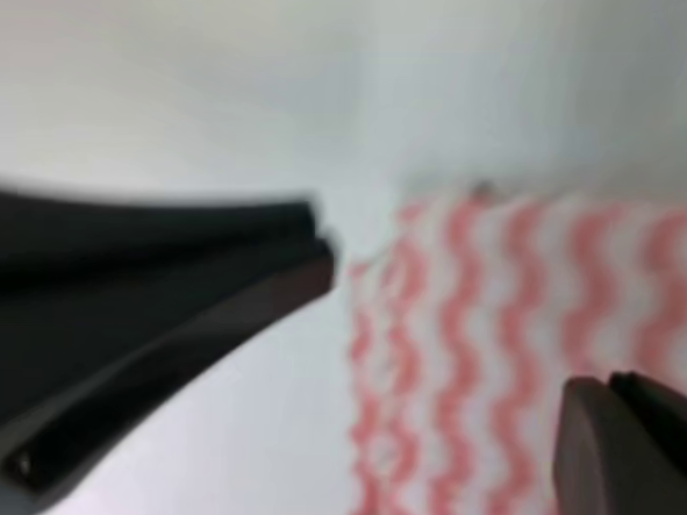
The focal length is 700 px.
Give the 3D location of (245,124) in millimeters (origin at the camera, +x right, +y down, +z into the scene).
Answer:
(-28, -39, 207)

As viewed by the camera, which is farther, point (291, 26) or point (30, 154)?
point (30, 154)

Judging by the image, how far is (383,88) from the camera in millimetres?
180

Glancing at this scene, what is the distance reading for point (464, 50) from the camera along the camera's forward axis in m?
0.167

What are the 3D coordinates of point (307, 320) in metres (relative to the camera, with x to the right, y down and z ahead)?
(-0.010, 0.018, 0.203)

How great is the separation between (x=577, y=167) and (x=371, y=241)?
0.185 ft

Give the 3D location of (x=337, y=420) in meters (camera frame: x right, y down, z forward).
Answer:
(-0.002, 0.047, 0.201)

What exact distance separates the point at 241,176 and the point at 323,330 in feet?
0.172

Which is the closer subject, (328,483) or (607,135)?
(607,135)

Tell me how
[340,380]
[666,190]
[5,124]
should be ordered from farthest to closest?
[5,124] > [340,380] > [666,190]

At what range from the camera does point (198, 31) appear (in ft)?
0.696

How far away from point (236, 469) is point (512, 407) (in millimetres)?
99

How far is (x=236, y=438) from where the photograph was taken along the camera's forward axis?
0.737ft

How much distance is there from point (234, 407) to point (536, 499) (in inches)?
3.83

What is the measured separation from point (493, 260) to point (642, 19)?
59 millimetres

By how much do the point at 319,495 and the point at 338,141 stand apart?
0.341 feet

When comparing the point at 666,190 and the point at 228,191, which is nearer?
the point at 666,190

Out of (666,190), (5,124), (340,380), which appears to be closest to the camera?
(666,190)

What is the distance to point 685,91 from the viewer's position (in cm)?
14.3

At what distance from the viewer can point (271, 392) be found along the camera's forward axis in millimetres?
213

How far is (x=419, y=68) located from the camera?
174mm

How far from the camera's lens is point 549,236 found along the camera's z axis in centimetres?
16.0

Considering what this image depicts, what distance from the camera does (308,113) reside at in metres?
0.194
